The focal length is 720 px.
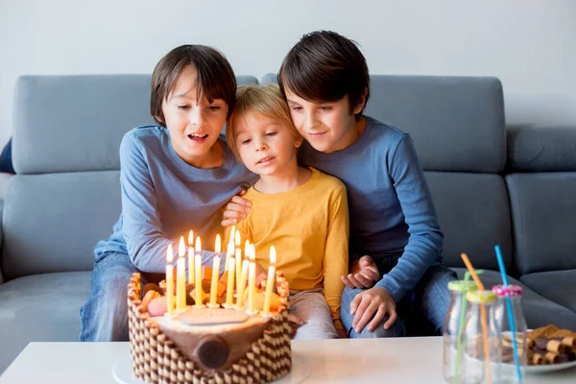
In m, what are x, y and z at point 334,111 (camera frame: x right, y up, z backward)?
(0.12, 0.20, -1.81)

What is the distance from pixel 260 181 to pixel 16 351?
755 mm

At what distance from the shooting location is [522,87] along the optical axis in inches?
113

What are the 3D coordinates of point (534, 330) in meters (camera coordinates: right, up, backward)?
(0.47, -0.26, -1.37)

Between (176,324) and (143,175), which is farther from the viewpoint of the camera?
(143,175)

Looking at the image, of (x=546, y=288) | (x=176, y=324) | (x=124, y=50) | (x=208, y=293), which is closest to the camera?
(x=176, y=324)

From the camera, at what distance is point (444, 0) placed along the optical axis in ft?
9.14

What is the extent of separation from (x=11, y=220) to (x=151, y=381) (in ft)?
4.37

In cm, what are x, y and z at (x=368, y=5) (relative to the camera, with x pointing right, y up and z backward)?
(31, 71, -275)

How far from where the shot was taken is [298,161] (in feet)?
6.54

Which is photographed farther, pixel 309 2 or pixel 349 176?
pixel 309 2

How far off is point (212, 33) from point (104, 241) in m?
1.03

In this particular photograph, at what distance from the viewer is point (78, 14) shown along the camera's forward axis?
266cm

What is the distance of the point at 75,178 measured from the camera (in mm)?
2348

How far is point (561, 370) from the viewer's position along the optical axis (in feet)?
4.10

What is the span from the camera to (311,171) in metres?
1.94

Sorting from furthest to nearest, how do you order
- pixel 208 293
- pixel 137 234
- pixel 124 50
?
pixel 124 50 > pixel 137 234 > pixel 208 293

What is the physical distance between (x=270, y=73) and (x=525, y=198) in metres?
0.99

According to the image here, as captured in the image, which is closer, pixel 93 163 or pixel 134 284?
pixel 134 284

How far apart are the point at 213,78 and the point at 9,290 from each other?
2.94 feet

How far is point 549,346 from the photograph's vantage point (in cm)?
124

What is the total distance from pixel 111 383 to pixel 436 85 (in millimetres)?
1674

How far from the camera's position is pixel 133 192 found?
184 cm
